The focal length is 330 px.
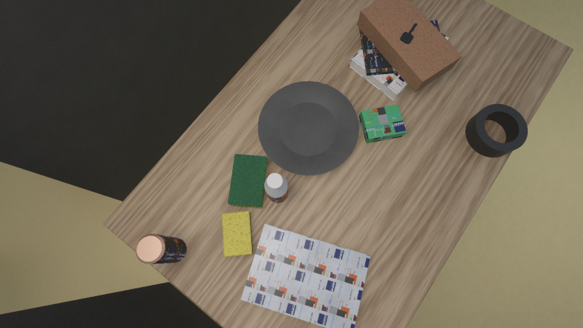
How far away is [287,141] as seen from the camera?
2.578ft

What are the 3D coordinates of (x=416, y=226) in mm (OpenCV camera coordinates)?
(276, 137, 733)

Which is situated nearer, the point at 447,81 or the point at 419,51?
the point at 419,51

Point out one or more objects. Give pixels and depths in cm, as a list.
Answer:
- sponge (237, 233): 70.9 cm
- box (412, 56): 74.2 cm
- plate (308, 128): 79.4 cm

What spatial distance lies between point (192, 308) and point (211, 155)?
0.934 meters

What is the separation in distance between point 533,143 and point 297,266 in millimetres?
1587

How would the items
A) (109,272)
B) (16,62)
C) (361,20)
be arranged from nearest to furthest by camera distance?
(16,62), (361,20), (109,272)

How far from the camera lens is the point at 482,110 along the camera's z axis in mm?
754

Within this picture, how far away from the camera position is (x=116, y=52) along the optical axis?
75.8 centimetres

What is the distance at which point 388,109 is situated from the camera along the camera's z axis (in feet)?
2.545

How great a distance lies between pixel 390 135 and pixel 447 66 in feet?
0.641

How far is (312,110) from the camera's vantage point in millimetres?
806

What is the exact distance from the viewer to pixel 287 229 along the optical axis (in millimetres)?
734

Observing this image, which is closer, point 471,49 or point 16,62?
point 16,62

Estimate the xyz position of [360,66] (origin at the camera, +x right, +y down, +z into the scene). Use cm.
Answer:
(16.6, -23.7, 80.7)

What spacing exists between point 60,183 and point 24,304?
56.3 centimetres

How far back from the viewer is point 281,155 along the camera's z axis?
2.522ft

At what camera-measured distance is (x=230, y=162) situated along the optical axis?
2.551 ft
